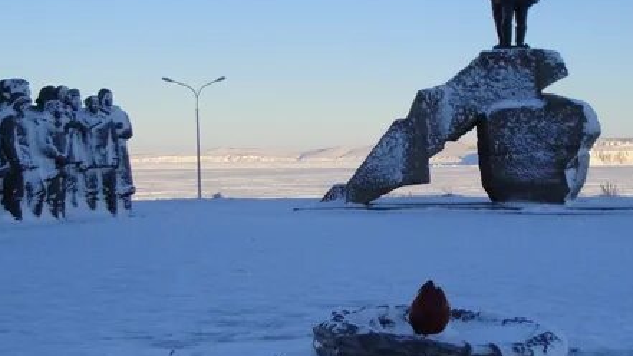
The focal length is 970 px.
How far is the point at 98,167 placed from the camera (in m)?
22.3

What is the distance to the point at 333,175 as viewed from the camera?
72198 millimetres

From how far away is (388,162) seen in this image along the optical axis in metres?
21.5

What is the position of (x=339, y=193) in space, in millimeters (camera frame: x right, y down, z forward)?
(580, 380, 24368)

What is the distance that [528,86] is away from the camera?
20711 millimetres

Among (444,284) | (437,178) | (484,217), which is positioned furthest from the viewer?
(437,178)

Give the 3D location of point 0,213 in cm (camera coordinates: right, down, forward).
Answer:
(-638, 71, 1970)

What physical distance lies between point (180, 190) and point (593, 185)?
70.8ft

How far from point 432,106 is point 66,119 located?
25.4ft

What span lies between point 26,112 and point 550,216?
10724mm

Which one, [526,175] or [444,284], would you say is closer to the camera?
[444,284]

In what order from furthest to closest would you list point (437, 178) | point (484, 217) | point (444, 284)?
point (437, 178) > point (484, 217) > point (444, 284)

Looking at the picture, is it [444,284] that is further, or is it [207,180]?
[207,180]

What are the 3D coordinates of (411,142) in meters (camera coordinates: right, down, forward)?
(2.05, -0.76, 21.04)

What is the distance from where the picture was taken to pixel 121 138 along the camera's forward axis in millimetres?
22546

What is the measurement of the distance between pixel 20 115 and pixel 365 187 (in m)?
7.91

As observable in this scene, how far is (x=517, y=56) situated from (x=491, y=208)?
3.46 m

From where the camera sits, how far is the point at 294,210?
23869mm

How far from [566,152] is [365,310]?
15.8 m

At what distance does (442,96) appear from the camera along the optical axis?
68.5 ft

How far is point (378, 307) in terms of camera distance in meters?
5.53

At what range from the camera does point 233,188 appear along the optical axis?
2035 inches

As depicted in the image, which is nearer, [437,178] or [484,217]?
[484,217]
